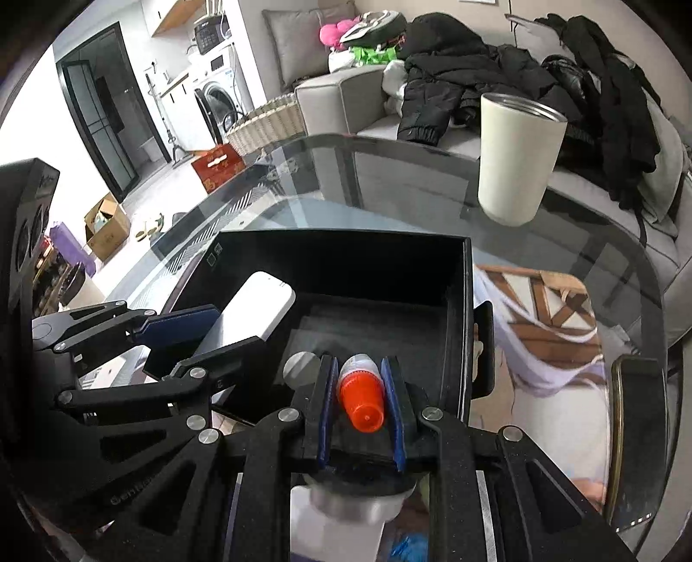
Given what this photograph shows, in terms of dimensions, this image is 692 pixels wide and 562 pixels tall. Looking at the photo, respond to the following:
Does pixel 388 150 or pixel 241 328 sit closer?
pixel 241 328

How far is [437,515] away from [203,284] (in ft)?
0.618

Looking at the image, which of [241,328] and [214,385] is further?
[241,328]

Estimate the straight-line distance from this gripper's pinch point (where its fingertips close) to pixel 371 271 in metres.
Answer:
0.068

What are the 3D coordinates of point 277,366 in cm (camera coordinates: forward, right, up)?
(17.2, -5.6, -4.6)

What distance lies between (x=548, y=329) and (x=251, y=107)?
154.5 centimetres

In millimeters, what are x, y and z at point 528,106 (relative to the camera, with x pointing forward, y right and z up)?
(152, 152, 173)

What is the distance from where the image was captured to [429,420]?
0.076m

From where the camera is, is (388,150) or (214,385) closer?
(214,385)

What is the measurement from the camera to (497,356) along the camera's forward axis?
162mm

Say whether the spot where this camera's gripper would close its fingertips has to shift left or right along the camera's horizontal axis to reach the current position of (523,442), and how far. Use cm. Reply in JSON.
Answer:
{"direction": "right", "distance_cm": 4.9}

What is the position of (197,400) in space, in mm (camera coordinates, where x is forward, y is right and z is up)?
(85, -64, -40)

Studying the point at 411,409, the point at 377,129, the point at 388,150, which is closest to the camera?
the point at 411,409

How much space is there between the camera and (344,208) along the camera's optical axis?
0.984 feet

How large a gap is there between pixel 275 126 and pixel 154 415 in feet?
3.465

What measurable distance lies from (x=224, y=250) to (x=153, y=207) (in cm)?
213.8

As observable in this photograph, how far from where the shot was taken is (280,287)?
150 millimetres

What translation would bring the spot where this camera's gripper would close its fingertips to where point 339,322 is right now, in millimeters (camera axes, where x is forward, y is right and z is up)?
(56, -14, 21)

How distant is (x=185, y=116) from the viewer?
155.1 centimetres

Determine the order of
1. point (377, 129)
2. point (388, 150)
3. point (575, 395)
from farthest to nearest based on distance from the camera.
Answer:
point (377, 129), point (388, 150), point (575, 395)

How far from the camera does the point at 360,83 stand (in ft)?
1.881

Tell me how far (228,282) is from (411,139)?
54.4 centimetres

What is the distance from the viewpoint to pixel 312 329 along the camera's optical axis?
0.186 metres

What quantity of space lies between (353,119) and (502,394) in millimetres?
764

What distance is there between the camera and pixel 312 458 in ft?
0.209

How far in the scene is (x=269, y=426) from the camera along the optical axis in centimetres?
7.1

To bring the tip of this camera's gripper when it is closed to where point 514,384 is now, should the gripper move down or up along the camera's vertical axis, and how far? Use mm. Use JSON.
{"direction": "down", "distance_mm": 20}
